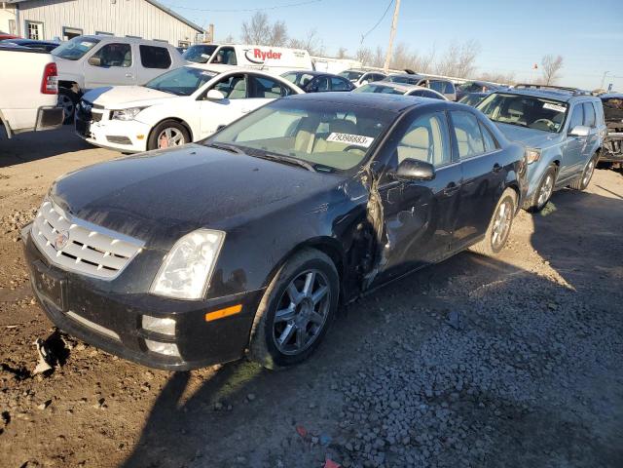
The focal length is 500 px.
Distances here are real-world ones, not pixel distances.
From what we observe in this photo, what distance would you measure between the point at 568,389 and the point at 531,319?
0.96 m

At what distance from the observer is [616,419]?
2.99 metres

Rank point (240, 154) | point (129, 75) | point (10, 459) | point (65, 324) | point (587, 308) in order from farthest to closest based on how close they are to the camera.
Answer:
point (129, 75), point (587, 308), point (240, 154), point (65, 324), point (10, 459)

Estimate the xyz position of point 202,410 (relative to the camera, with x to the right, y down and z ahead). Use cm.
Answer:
(-59, 96, 270)

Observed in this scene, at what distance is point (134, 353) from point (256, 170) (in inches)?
57.2

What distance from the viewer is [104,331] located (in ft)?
8.38

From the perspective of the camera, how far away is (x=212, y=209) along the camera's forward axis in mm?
2725

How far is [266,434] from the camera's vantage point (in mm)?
2572

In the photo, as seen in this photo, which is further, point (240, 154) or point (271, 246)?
point (240, 154)

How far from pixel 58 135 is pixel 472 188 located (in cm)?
911

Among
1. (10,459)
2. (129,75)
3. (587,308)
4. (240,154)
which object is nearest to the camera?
(10,459)

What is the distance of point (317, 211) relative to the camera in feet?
9.87

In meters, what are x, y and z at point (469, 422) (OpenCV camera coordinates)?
(0.90, 1.07, 2.81)

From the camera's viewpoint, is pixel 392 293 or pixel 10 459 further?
pixel 392 293

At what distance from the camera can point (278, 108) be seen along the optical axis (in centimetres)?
442

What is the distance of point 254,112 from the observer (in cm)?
455

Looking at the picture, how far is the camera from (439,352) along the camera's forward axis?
3.49 metres

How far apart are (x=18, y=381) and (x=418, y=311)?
281 cm

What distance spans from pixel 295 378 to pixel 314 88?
469 inches

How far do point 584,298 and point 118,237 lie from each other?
13.7ft

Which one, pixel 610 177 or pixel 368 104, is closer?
pixel 368 104

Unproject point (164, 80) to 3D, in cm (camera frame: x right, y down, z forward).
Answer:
(-260, -272, 879)

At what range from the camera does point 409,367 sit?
3.27m
